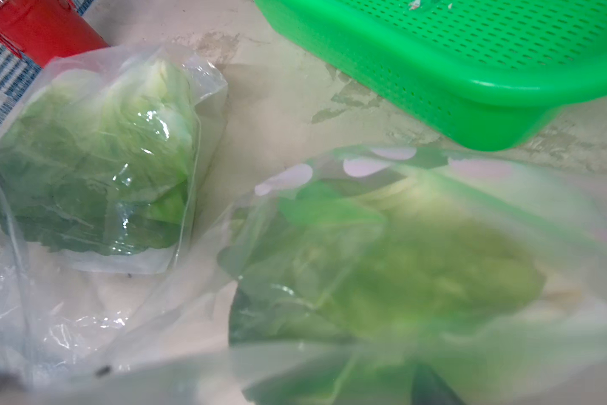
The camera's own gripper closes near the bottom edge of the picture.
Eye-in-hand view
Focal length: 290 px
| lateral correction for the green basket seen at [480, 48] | right |
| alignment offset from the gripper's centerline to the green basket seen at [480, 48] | 15.1 cm to the right and 10.3 cm up |
